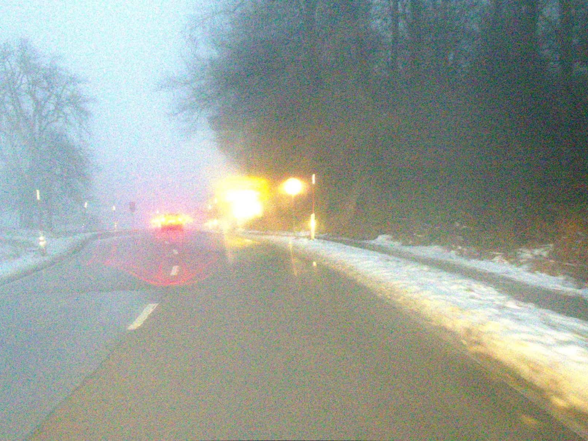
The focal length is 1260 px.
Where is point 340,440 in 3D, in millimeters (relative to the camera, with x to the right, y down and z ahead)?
(296, 1405, 8099)

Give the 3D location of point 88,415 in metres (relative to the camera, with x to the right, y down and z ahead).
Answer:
(-1.51, 1.43, 9.25)

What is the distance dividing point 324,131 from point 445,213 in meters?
5.79

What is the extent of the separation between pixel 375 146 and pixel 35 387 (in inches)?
1722

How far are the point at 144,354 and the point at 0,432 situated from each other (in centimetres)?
443

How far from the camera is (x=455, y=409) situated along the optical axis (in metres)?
9.39

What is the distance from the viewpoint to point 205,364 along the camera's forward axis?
478 inches

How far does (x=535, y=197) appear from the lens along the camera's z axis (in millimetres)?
39302

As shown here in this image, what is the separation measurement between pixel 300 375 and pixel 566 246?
69.2ft

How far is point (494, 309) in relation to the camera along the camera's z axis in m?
17.2

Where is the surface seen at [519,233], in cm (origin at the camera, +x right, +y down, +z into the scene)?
(627, 37, 3511)

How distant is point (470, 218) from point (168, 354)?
32.2 metres

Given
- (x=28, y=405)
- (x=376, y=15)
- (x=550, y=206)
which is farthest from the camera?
(x=376, y=15)

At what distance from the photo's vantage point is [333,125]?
58979mm

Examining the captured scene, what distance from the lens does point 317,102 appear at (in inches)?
2318

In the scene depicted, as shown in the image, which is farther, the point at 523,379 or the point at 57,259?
the point at 57,259

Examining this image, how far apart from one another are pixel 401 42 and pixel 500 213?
7.87m

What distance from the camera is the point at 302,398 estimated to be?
9.98 metres

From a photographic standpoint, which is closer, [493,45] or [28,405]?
[28,405]

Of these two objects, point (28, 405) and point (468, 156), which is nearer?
point (28, 405)

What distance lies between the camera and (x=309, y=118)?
58722mm

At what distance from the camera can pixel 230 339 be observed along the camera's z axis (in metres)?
14.5

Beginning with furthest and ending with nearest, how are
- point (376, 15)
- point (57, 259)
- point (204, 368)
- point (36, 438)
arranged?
point (376, 15) > point (57, 259) > point (204, 368) > point (36, 438)
